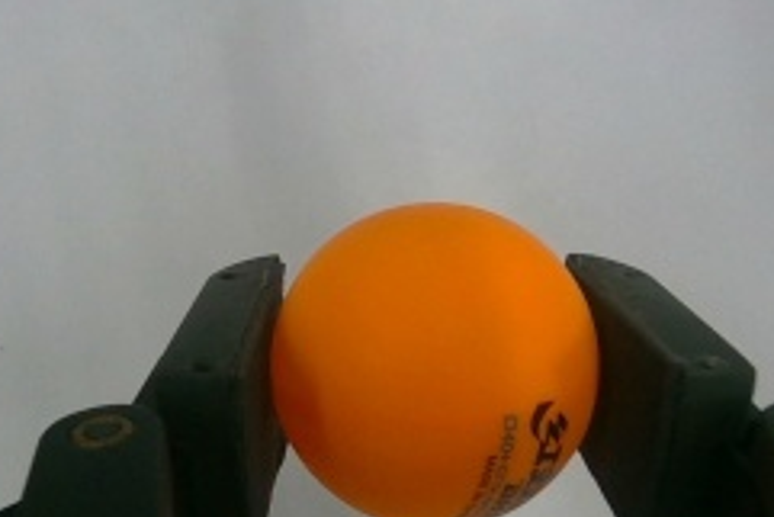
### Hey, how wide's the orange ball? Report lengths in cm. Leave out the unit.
4.2

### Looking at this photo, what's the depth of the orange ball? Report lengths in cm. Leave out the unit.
8.2

